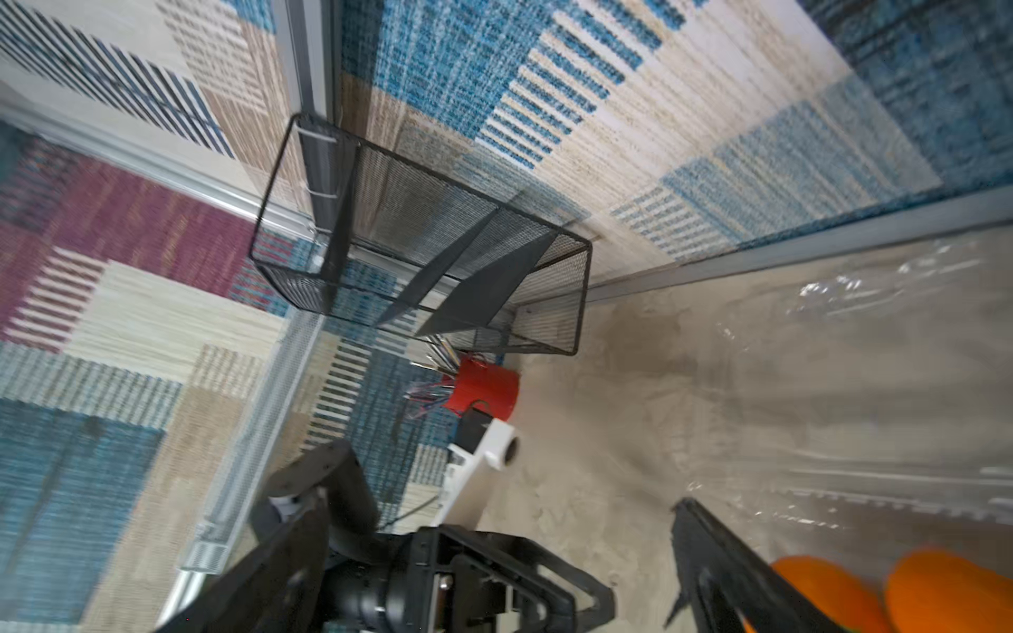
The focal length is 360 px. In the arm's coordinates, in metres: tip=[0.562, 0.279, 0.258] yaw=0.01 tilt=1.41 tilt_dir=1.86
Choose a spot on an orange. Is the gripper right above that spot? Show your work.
Orange: at (839, 594)
Where the gripper would land: (909, 603)
Gap right in the image ~ -0.014 m
Gap up in the image ~ 0.002 m
Image right, in the arm's axes = (cos(yaw), sin(yaw)) = (cos(0.01), sin(0.01)) = (1.000, 0.010)
Image up, in the arm's axes = (-sin(yaw), cos(yaw)) = (-0.010, 1.000)
Move = gap right * image right + gap up * image up = -0.014 * (1.000, 0.010) + 0.002 * (-0.010, 1.000) = (-0.014, 0.002) m
Target = tip + move = (0.562, 0.279) + (-0.014, 0.002) = (0.548, 0.281) m
Length of the move = sqrt((-0.014)**2 + 0.002**2) = 0.014 m
Lined up (within 0.02 m)? 0.014 < 0.02, so yes
